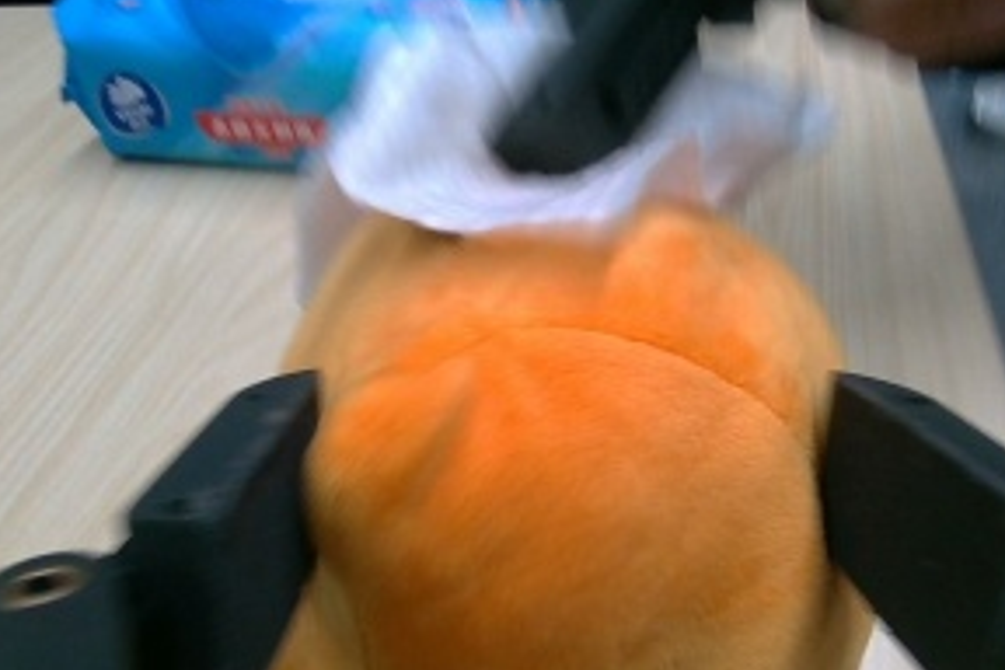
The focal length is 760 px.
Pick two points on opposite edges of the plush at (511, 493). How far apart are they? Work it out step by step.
Physical size ~ 5.7 cm
Edge pixels: (308, 493), (814, 493)
Apparent size = 814 - 308 = 506 px
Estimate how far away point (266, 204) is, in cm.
32.1
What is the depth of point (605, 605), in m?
0.07
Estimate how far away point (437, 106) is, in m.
0.12
